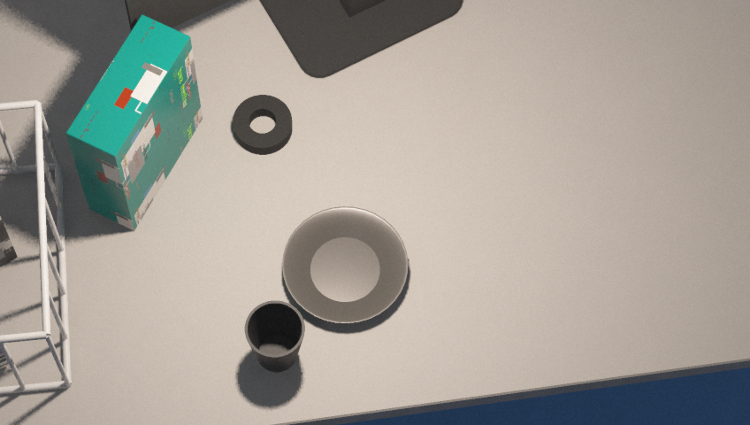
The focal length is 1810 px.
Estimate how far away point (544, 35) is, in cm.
219.2
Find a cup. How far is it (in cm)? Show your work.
Pixel: (275, 334)
Opposite edges: (262, 365), (283, 301)
Apparent size = √((283 − 262)² + (365 − 301)²) = 67 px
Physical size ≈ 7.4 cm
Distance from the camera = focal length × physical size / apparent size = 1810 × 7.4 / 67 = 199.9 cm
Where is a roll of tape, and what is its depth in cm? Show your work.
Pixel: (259, 110)
Opposite edges: (233, 124), (292, 124)
Apparent size = 292 − 233 = 59 px
Physical size ≈ 6.9 cm
Distance from the camera = focal length × physical size / apparent size = 1810 × 6.9 / 59 = 211.7 cm
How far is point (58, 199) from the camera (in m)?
2.057
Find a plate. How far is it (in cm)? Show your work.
Pixel: (345, 265)
Opposite edges: (282, 264), (407, 264)
Apparent size = 407 − 282 = 125 px
Physical size ≈ 14.1 cm
Distance from the camera = focal length × physical size / apparent size = 1810 × 14.1 / 125 = 204.2 cm
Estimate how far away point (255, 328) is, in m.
1.983
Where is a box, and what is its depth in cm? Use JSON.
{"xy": [136, 122], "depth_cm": 191.4}
